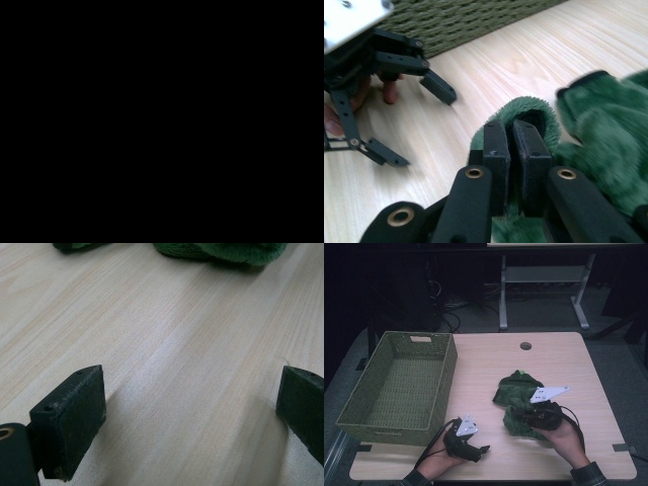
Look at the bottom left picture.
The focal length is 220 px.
**How far does the point at x=2, y=330 lie from the point of view of this shot? Answer in cm. Round it.**
I'd estimate 13 cm.

**the depth at the point at x=273, y=404? Answer in cm. Round it.**
About 10 cm.

**At what distance from the camera does the point at x=234, y=430 appear? Answer in cm. Round it.**
10 cm, roughly.

**When you look at this picture and think about how far things are from the camera, which would you say is nearer, the point at x=231, y=333 or the point at x=178, y=469?**
Closer: the point at x=178, y=469

**Camera distance of the point at x=155, y=339? Answer in cm. Round it.**
Approximately 12 cm.

